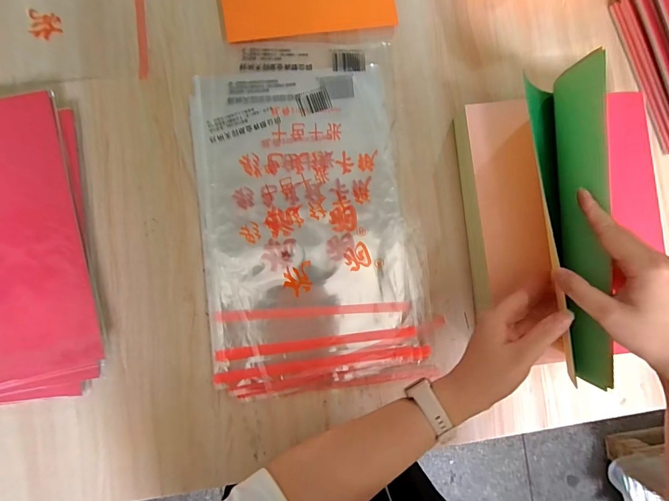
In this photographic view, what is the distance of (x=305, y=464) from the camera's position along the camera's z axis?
307mm

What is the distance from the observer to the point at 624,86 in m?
0.45

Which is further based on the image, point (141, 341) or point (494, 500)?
point (494, 500)

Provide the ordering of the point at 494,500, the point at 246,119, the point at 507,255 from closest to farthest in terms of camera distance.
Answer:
the point at 507,255 < the point at 246,119 < the point at 494,500

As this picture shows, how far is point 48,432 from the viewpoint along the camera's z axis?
0.38 metres

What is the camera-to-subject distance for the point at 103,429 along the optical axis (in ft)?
1.27

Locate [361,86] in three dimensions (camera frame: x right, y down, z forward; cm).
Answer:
(3.3, -20.2, 42.8)

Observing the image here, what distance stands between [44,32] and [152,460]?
517 millimetres

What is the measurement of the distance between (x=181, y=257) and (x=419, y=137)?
0.32m

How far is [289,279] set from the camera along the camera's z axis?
40.8cm

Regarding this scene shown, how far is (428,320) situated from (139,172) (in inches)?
15.21

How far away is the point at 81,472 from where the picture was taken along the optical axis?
38.2 cm

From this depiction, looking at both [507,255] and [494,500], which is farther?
[494,500]

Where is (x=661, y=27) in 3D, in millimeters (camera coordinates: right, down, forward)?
(392, -267, 418)

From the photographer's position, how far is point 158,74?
0.42 m

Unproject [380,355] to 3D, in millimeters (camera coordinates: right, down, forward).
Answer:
(54, 124, 410)

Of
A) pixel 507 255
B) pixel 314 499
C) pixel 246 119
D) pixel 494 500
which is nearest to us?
pixel 314 499

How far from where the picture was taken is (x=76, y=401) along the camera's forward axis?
1.248 feet

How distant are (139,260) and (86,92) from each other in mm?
210

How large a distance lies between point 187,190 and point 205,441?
0.29 metres

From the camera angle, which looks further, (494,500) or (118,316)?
(494,500)

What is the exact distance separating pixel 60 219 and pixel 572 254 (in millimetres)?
540

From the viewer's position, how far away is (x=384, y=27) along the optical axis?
437 millimetres
